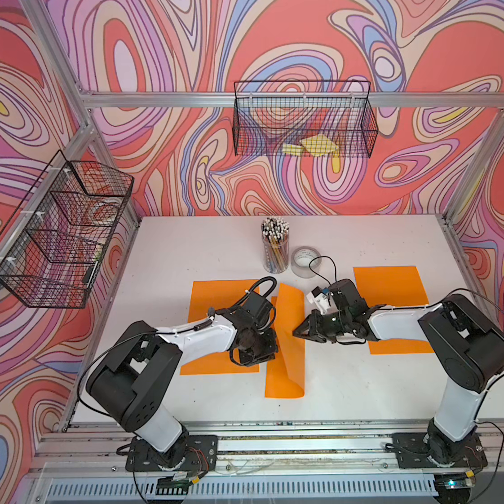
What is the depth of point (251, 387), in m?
0.845
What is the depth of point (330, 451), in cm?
76.6
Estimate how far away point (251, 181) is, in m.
1.152
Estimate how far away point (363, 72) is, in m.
0.892
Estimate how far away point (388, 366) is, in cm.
88.0
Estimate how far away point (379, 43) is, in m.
0.839
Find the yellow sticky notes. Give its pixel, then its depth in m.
(318, 144), 0.931 m
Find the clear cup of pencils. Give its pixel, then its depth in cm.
(275, 230), 94.7 cm
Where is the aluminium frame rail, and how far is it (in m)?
(129, 464), 0.732 m
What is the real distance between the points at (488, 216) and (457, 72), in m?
0.448
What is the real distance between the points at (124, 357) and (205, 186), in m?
0.794
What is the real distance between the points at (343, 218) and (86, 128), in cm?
89.7
